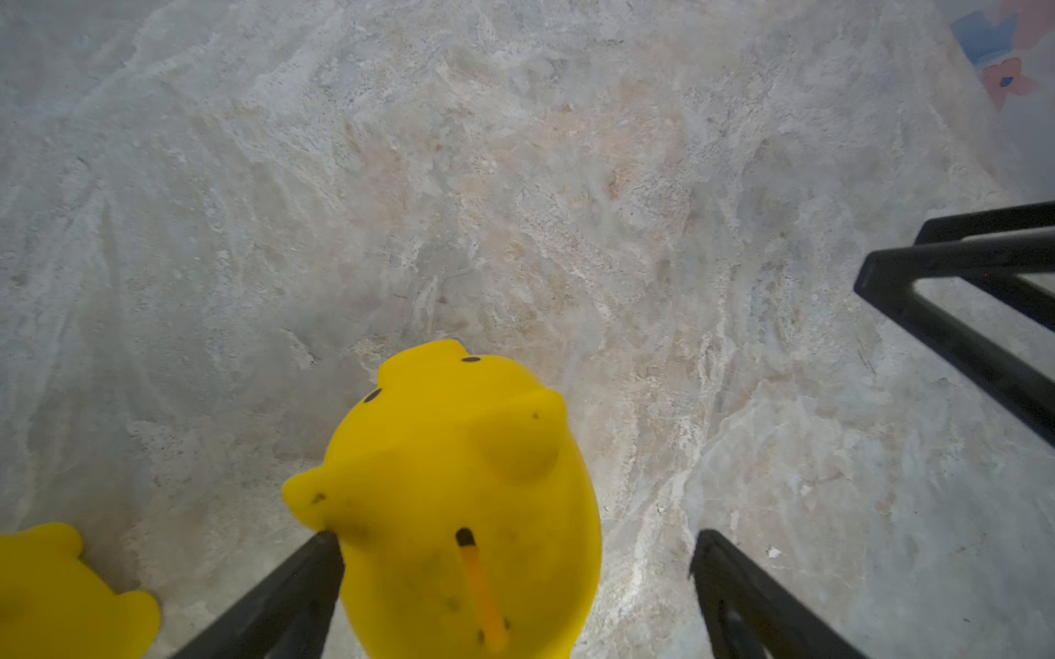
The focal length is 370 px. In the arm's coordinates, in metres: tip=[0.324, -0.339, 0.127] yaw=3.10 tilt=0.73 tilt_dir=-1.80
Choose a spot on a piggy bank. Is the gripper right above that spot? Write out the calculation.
Piggy bank: pixel (448, 488)
Spot straight below the gripper: (486, 485)
Gap right in the image ~ -0.019 m
Gap up in the image ~ 0.013 m
Image right, in the arm's axes = (cos(yaw), sin(yaw)) = (cos(3.10), sin(3.10)) = (-0.999, 0.042)
Image up, in the arm's axes = (-sin(yaw), cos(yaw)) = (-0.042, -0.999)
Move = gap right * image right + gap up * image up = -0.019 * (-0.999, 0.042) + 0.013 * (-0.042, -0.999) = (0.018, -0.014) m
New position = tip + move = (0.324, -0.339) + (0.018, -0.014) = (0.342, -0.353) m
Length of the move = sqrt(0.018**2 + (-0.014)**2) = 0.023 m
Lined up (within 0.02 m)? 0.023 >= 0.02, so no
